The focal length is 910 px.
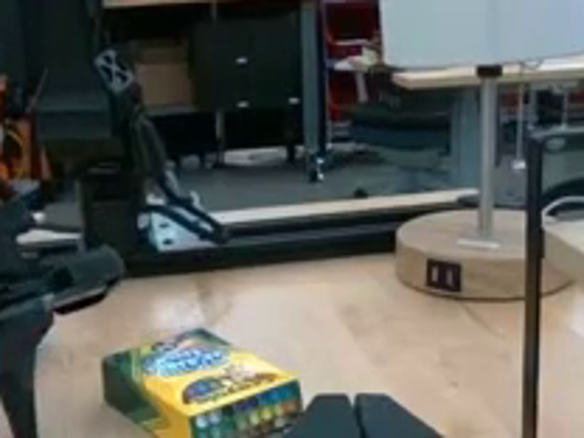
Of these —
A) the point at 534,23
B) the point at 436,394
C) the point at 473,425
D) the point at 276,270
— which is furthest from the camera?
the point at 276,270

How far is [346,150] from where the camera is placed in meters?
3.794

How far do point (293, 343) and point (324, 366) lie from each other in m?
0.042

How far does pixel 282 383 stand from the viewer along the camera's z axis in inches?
18.99

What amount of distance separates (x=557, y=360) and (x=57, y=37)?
0.412m

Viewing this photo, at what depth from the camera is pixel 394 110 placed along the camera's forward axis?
134.35 inches

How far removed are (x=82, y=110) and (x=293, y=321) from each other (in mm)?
223

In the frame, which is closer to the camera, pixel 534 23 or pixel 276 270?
pixel 534 23

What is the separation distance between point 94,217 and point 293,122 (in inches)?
127.68

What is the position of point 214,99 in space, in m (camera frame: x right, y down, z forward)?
(-0.324, -0.488, 3.811)

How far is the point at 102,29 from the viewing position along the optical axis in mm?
687

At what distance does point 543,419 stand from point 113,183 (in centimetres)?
39.2

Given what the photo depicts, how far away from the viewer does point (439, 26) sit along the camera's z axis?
24.79 inches

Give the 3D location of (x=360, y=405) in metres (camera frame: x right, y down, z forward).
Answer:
(0.008, 0.021, 0.102)

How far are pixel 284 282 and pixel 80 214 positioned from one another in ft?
0.573

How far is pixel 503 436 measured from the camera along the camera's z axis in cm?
47.1

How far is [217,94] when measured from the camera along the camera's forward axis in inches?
149.82

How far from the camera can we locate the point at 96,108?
0.682 metres

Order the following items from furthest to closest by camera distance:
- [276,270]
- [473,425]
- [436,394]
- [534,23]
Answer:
1. [276,270]
2. [534,23]
3. [436,394]
4. [473,425]

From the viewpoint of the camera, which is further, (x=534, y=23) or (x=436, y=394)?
(x=534, y=23)

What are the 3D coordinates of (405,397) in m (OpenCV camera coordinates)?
(0.065, 0.103, 0.520)

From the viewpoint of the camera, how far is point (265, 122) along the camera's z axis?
156.06 inches

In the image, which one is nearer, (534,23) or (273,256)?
(534,23)
